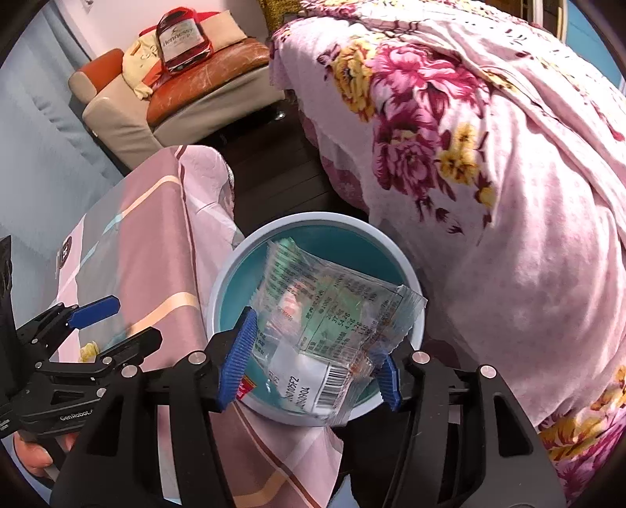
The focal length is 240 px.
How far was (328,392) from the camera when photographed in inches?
3.71

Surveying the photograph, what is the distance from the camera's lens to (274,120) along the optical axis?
1168mm

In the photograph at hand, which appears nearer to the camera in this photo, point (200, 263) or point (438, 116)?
point (438, 116)

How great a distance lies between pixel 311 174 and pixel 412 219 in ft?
2.499

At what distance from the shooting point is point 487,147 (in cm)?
13.6

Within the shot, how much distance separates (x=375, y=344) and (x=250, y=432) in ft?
0.634

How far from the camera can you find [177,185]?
323 millimetres

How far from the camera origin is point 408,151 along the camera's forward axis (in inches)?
8.69

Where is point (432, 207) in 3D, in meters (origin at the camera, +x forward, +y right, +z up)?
(0.221, 0.126, 0.046)

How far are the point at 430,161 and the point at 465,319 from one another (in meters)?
0.153

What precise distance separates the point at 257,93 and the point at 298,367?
3.781 ft

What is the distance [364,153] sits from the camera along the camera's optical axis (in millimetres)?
326

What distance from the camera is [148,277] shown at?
238 millimetres

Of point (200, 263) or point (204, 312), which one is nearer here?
point (204, 312)

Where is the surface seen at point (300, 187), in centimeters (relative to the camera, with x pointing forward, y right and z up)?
(95.3, -3.6, 26.4)

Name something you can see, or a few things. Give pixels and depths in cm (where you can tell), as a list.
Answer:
- clear plastic wrapper (333, 305)
- bin (313, 216): 27.7 cm

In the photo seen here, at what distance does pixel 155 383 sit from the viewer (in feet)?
0.206
